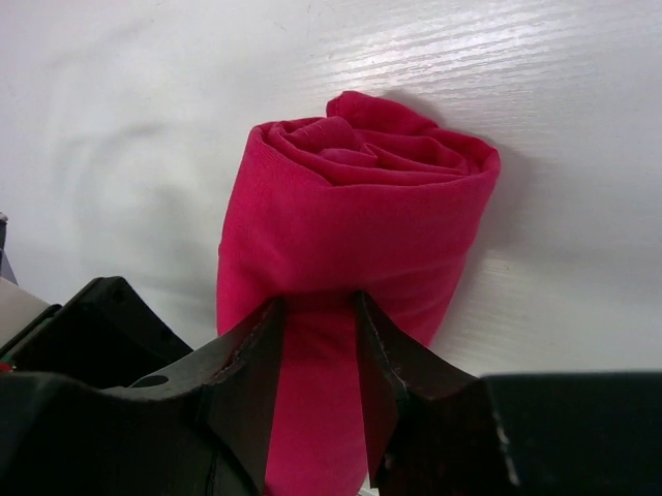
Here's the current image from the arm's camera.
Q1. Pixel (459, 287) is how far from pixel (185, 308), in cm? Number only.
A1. 23.4

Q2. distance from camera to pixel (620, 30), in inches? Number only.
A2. 4.8

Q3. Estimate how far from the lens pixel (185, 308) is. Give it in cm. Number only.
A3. 33.4

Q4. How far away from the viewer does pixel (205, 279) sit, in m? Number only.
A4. 0.302

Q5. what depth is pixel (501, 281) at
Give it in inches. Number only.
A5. 6.8

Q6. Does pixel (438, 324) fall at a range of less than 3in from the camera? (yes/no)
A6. no

